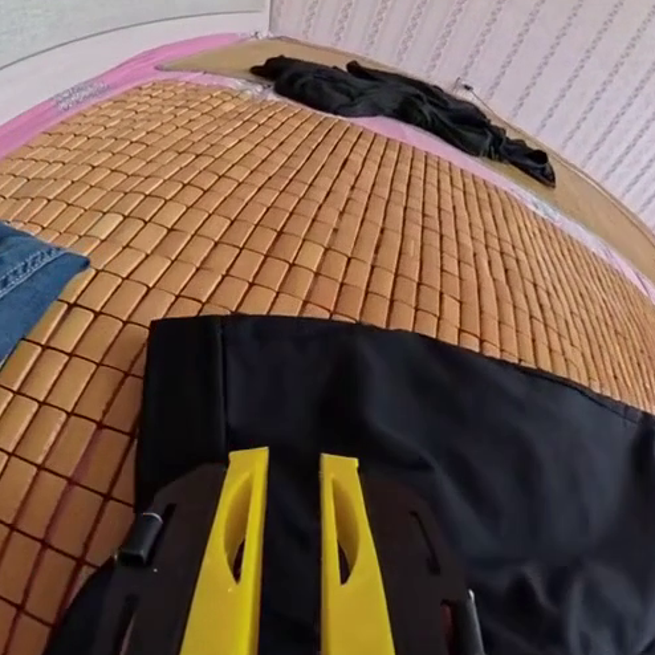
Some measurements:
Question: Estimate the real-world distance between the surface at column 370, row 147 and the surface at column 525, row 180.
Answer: 56.5cm

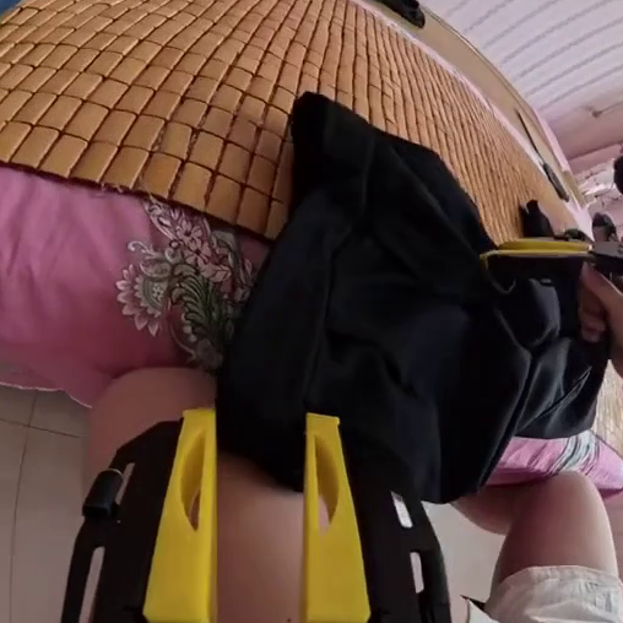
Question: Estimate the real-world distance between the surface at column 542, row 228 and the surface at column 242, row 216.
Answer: 72.2cm

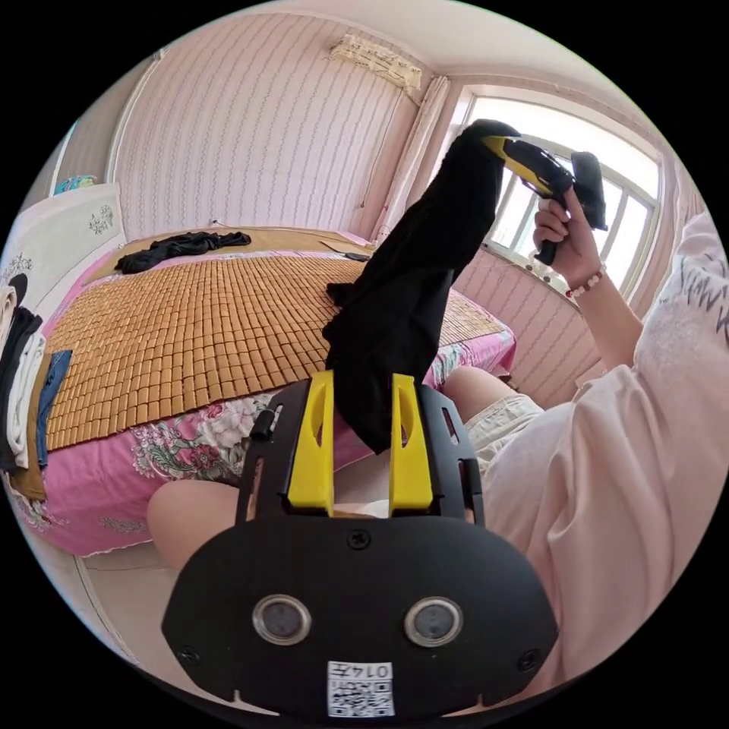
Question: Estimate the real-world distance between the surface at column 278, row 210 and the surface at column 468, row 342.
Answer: 215.8cm

